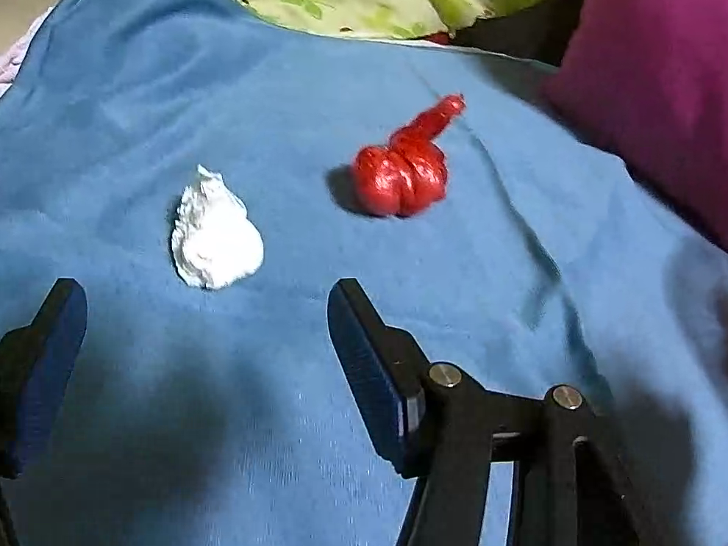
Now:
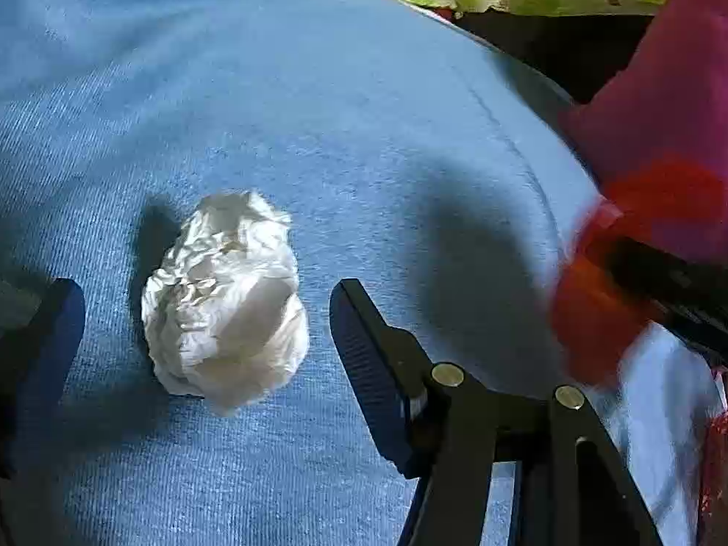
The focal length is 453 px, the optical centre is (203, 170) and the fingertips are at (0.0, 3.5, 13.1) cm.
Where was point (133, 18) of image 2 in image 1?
[169, 106]
